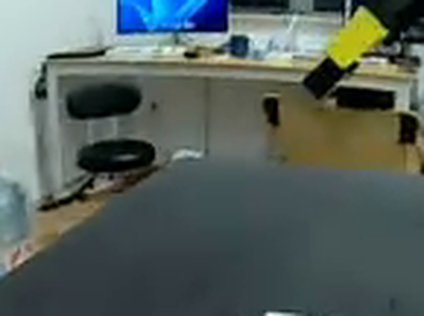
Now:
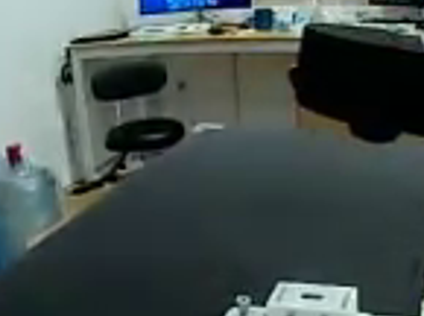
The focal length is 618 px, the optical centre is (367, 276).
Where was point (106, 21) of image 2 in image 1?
[83, 38]
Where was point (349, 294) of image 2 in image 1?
out of view
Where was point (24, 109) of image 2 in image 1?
out of view
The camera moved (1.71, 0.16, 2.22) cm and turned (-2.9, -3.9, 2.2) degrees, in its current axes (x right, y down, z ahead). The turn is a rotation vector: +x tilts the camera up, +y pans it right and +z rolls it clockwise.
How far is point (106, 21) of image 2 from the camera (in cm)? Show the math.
Same point in image 1: (83, 38)
Lens distortion: too large to triangulate
Depth ≈ 265.1 cm
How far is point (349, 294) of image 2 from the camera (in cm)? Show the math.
Same point in image 1: out of view, so can't triangulate
Depth ≈ 37.6 cm
